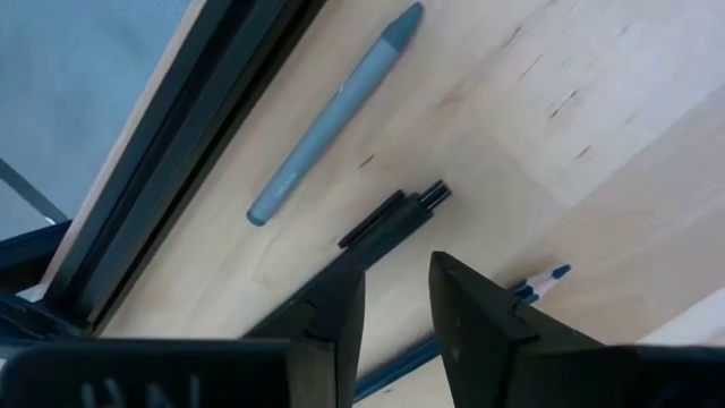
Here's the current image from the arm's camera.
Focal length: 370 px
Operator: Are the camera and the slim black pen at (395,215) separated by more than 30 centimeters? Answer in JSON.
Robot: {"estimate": false}
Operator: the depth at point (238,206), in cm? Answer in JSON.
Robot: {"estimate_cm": 13.7}
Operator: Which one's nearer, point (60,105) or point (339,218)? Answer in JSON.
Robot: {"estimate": "point (339,218)"}
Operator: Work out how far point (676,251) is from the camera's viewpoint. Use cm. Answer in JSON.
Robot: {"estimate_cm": 10.7}
